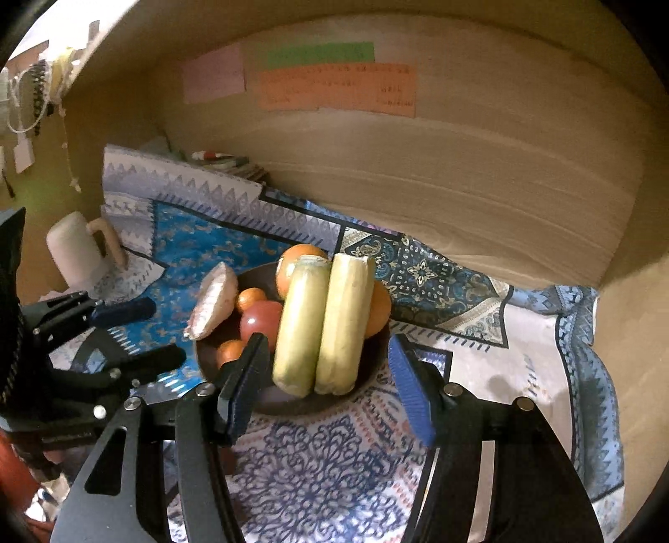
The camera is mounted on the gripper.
1. Could you estimate how far pixel (365, 275) is from the camera?
185 mm
2. Depth of pixel (199, 197) from the viewer?
276 mm
3. Check which of pixel (201, 462) and pixel (205, 154) is farther from the camera.
pixel (205, 154)
4. depth check: pixel (427, 186) vs pixel (121, 360), which is farther
pixel (427, 186)
